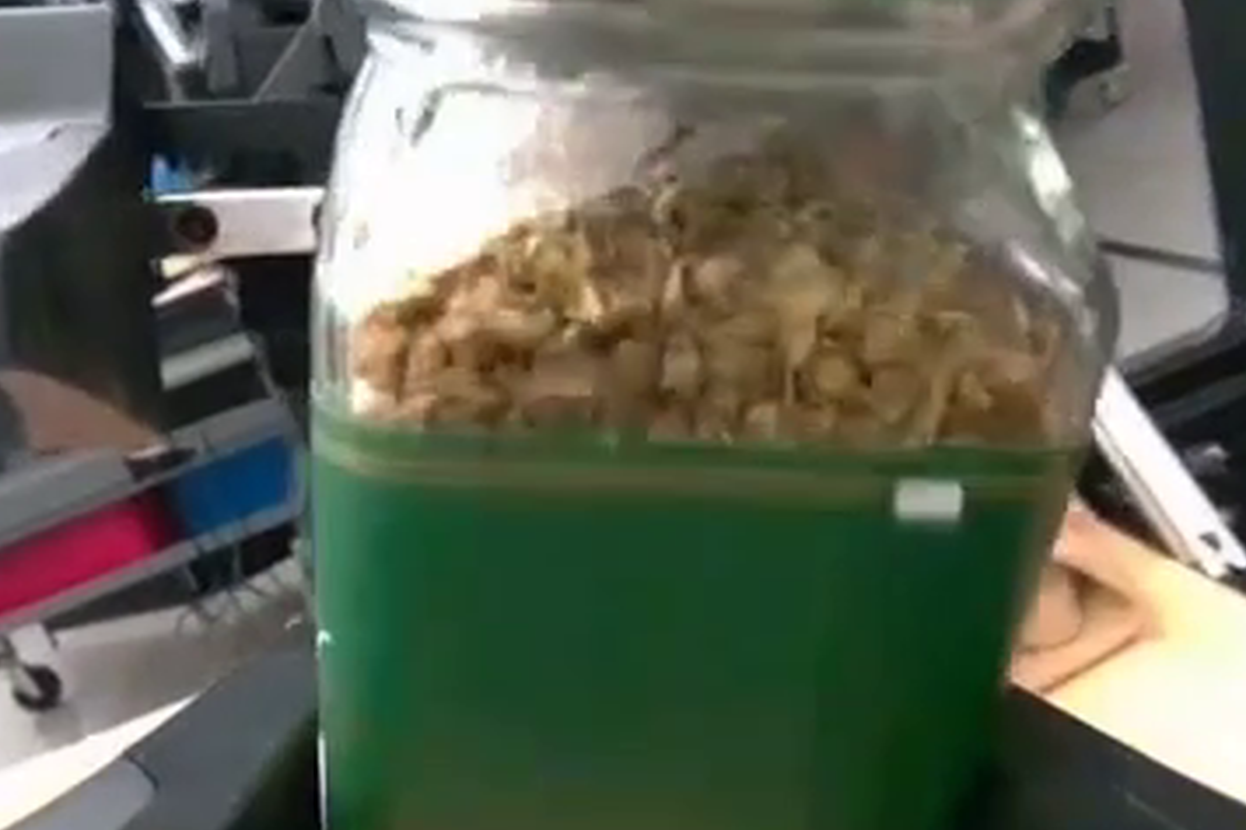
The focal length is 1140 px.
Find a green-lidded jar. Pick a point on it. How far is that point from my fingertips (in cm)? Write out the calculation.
Where the fingertips would meet: at (593, 678), depth: about 11.0 cm
Green-lidded jar: at (715, 309), depth: about 5.8 cm
Ahead = object depth - fingertip depth = 5.8 - 11.0 = -5.2 cm
Right of the fingertips: about 0.1 cm
Down from the fingertips: about -2.8 cm
Straight-line distance = sqrt(ahead^2 + right^2 + down^2) = sqrt((-5.2)^2 + 0.1^2 + (-2.8)^2) = 5.9 cm
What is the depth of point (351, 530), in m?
0.064
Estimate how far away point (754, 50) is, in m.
0.057
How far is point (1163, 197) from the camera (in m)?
3.381
